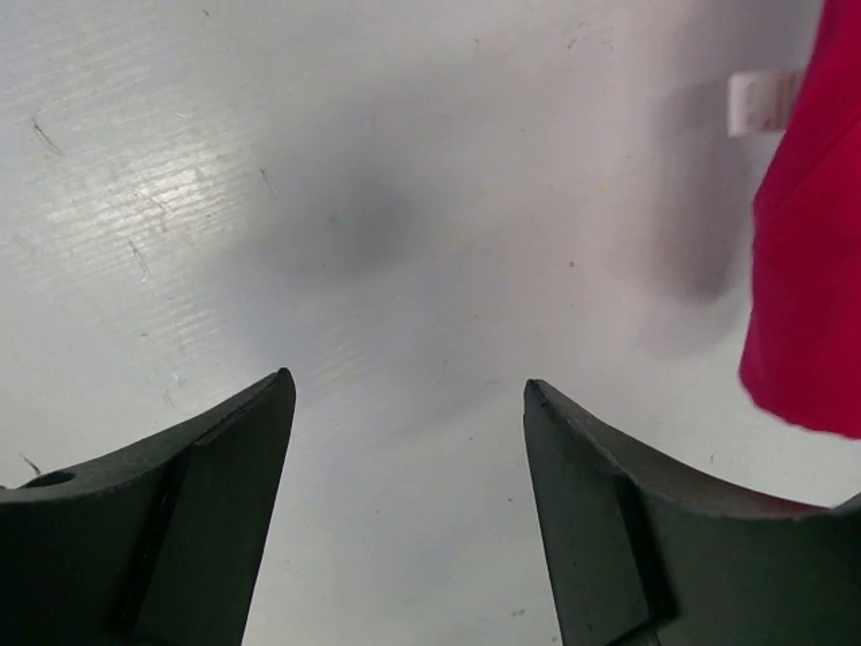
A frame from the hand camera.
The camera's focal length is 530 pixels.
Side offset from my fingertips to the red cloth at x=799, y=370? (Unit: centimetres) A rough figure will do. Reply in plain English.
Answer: Lining my fingers up with the red cloth at x=799, y=370 takes a sideways move of 14cm to the right.
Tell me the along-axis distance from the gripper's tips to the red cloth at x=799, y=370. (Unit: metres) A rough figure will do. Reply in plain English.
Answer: The approach-axis offset between the TCP and the red cloth at x=799, y=370 is 0.03m.
